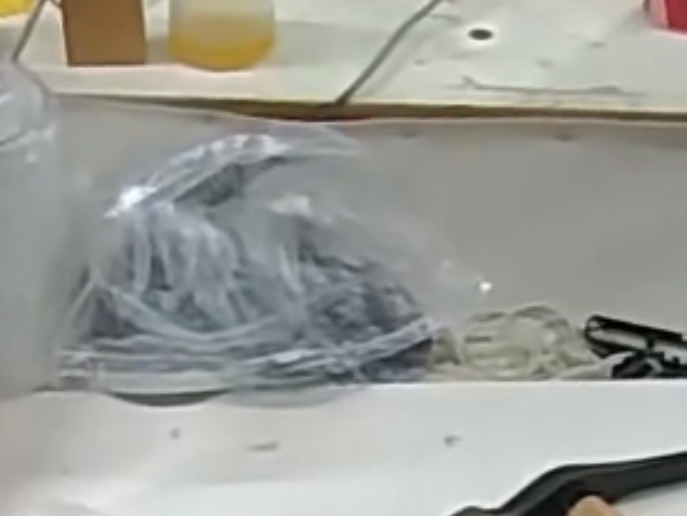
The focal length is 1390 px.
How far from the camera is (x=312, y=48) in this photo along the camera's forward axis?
0.882 meters

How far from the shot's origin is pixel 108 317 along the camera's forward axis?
2.243 feet

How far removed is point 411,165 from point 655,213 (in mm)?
154

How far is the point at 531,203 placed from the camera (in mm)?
841

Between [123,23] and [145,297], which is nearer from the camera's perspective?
[145,297]

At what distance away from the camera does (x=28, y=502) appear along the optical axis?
702 mm

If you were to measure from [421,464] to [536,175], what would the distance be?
0.206m

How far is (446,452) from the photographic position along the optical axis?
2.411ft

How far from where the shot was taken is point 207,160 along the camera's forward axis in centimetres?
67.7

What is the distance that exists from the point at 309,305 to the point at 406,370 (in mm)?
83

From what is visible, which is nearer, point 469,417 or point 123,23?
point 469,417

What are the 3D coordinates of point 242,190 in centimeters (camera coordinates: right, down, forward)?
(-5.5, -3.7, 78.1)

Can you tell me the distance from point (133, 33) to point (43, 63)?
0.181ft

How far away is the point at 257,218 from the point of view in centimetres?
78.2

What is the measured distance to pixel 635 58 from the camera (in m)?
0.873

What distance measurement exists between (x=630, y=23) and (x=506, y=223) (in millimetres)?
182

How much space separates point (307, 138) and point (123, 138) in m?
0.123

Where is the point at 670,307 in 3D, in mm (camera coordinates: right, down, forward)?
(200, 31, 840)

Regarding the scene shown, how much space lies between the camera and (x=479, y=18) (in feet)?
2.990

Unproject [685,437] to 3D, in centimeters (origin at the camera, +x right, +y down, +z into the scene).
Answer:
(18.2, 9.6, 73.2)
